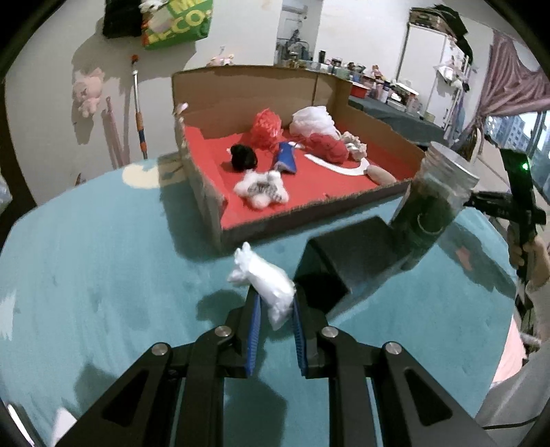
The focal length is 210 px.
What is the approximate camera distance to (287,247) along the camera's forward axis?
19.7 centimetres

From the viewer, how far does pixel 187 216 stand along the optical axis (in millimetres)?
209

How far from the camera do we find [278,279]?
0.111 m

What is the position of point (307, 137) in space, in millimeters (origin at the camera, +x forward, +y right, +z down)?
(342, 57, -180)

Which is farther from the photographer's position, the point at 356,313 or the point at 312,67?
the point at 312,67

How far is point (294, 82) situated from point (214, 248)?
34.9cm

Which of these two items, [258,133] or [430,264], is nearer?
[430,264]

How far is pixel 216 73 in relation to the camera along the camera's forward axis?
25.1 centimetres

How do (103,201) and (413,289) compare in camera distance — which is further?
(103,201)

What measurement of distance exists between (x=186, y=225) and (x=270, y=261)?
0.307 feet

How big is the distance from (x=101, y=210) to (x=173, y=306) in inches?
7.04

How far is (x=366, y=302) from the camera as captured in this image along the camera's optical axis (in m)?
0.166

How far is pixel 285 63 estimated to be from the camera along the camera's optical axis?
3.217ft

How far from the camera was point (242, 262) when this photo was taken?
0.369 feet

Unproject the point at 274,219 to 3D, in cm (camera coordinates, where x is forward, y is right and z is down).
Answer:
(17.2, -0.1, -1.5)

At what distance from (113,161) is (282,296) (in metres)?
1.336

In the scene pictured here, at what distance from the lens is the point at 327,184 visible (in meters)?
0.270

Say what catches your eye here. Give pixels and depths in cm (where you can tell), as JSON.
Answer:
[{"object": "dark-filled jar", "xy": [430, 206], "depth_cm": 14.2}, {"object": "cardboard box", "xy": [206, 203]}, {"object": "black box", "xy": [347, 247], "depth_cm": 11.8}, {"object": "teal tablecloth", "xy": [86, 275]}, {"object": "white crumpled soft wad", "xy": [265, 284], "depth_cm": 10.8}]
